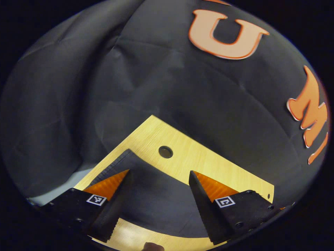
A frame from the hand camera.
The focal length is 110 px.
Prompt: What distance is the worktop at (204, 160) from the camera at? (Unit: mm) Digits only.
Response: 444

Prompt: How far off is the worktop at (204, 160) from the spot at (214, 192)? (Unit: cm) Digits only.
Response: 38.4

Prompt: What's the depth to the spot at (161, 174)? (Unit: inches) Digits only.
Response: 12.8

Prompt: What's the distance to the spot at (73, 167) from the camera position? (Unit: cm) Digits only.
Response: 62.0

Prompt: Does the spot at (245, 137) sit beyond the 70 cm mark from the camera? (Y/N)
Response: N

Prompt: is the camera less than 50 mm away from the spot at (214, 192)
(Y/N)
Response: N

